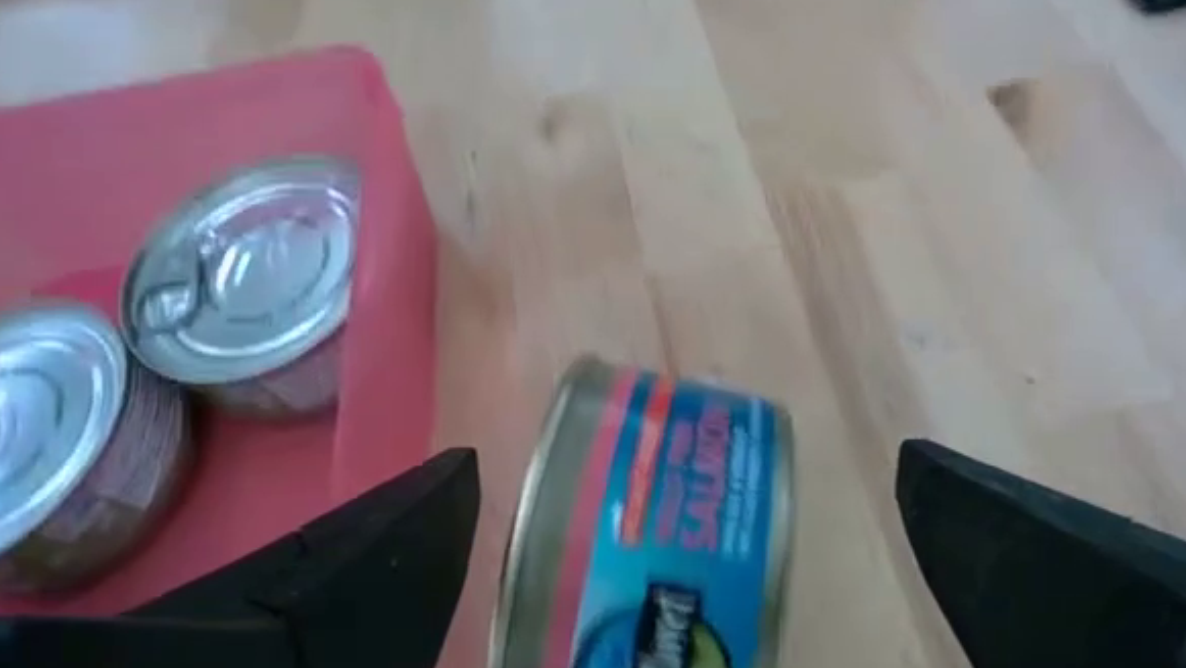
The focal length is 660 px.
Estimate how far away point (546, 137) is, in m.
0.262
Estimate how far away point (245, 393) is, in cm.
19.2
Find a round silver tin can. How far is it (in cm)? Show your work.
Position in the image: (76, 417)
Edge pixels: (78, 305), (78, 583)
Apparent size = 583 - 305 = 278 px
Real size: about 8.2 cm
Distance = focal length * real size / apparent size = 660 * 8.2 / 278 = 19.5 cm
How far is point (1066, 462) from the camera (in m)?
0.182
